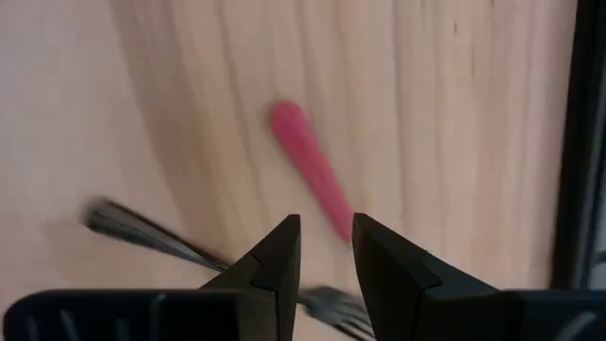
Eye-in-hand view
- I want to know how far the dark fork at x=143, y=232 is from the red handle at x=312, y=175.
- approximately 10.1 centimeters
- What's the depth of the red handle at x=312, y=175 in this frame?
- approximately 18.4 centimeters
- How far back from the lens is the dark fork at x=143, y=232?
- approximately 17.1 centimeters
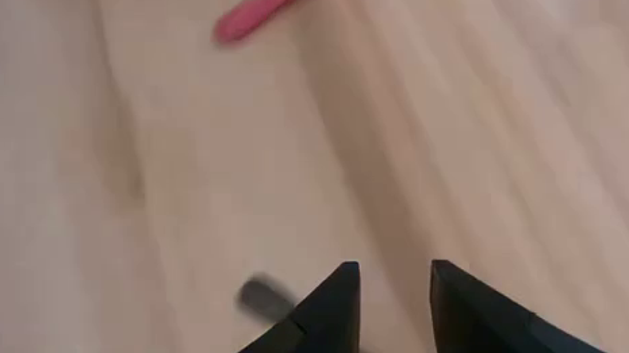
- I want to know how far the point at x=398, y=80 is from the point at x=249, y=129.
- approximately 9.7 centimeters
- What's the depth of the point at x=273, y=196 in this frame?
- approximately 25.3 centimeters
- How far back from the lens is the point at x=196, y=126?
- approximately 27.3 centimeters
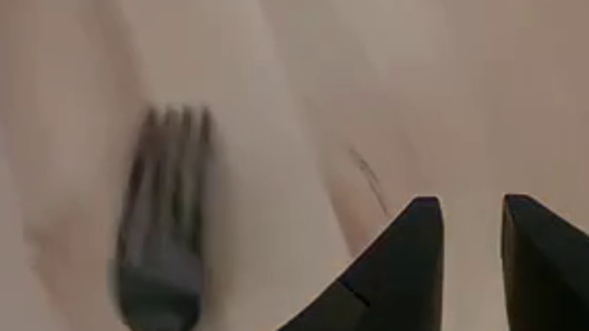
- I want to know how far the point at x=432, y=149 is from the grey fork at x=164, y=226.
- approximately 8.1 centimeters
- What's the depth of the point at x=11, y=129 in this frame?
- approximately 22.3 centimeters
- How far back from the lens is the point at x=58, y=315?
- approximately 22.5 centimeters
